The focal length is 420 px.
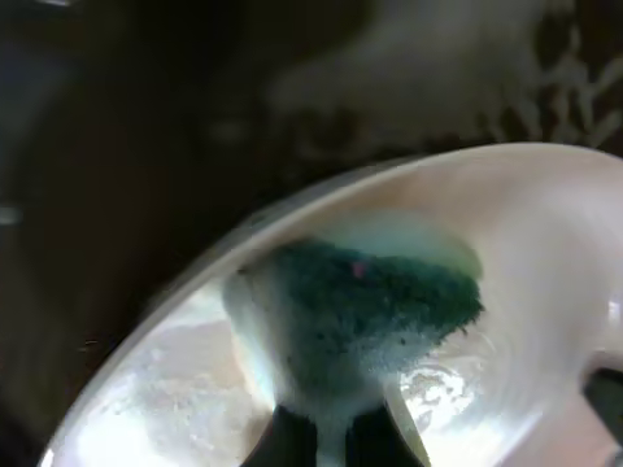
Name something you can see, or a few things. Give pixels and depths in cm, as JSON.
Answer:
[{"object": "plate", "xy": [569, 260], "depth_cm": 11.2}]

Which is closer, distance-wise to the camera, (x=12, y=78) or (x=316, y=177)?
(x=12, y=78)

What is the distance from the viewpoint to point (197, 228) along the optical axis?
0.08 metres

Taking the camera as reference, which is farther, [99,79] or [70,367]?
[70,367]

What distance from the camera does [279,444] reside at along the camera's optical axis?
0.06m

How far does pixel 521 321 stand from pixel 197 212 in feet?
0.31

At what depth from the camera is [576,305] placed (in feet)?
0.40

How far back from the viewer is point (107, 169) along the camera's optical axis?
75 mm

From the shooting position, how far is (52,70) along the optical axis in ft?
0.22

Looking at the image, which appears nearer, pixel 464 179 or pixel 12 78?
pixel 12 78

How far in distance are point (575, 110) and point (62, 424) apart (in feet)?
0.45

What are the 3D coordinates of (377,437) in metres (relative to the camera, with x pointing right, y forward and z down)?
(0.010, 0.062, 0.031)

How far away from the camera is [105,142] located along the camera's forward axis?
0.239 feet

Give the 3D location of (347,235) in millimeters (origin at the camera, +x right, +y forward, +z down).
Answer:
(7, 84, 0)

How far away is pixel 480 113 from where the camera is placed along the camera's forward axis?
9.1cm

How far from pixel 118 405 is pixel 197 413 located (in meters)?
0.02

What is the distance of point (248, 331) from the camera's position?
8.7cm
